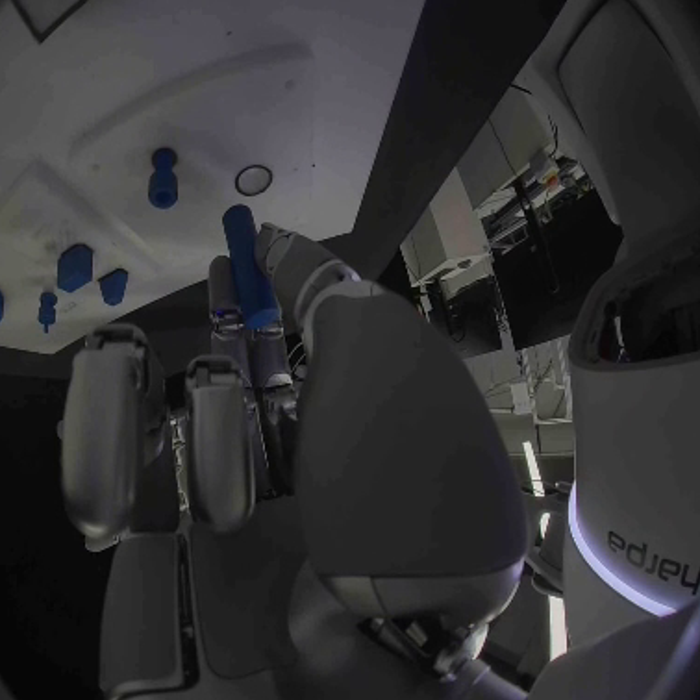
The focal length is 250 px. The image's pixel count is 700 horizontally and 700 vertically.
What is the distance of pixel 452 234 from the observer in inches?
54.17

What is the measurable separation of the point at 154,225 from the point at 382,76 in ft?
0.47

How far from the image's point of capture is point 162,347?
325 millimetres

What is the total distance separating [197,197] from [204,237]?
0.137ft

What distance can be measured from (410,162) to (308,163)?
0.287 ft

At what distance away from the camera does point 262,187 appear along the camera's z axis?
0.430 feet

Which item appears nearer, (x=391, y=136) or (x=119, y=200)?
(x=119, y=200)

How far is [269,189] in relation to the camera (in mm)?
137

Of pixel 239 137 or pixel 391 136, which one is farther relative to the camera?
pixel 391 136

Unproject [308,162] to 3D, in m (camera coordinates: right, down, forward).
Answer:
(-0.022, -0.089, 0.130)

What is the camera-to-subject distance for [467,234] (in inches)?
56.58

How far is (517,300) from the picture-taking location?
3.209 feet

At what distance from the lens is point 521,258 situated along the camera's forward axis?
93.5cm

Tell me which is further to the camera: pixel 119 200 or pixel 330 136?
pixel 330 136

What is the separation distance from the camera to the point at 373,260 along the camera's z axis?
0.35 metres

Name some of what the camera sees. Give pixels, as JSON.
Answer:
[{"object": "blue peg", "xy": [243, 258]}]

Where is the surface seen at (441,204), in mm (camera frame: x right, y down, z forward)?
(560, -683, 1349)

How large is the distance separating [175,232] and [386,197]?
0.17m
